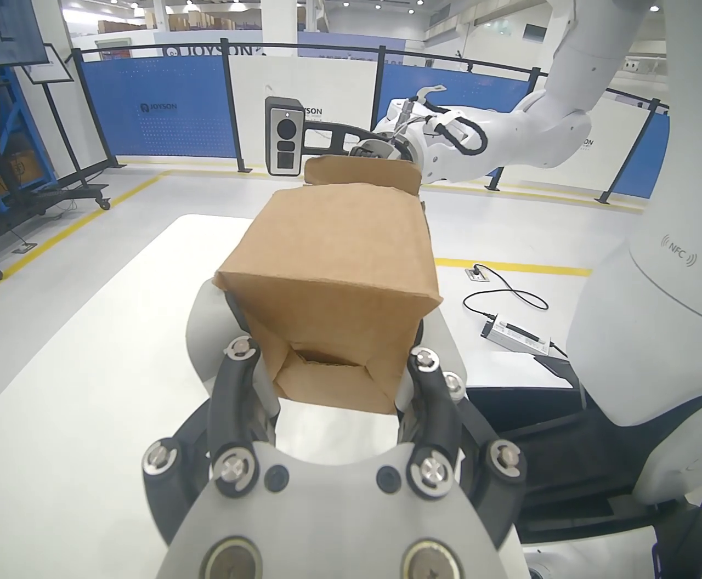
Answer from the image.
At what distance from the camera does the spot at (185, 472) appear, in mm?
66 millimeters
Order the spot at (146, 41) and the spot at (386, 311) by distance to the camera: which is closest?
The spot at (386, 311)
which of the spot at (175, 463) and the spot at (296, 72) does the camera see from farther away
The spot at (296, 72)
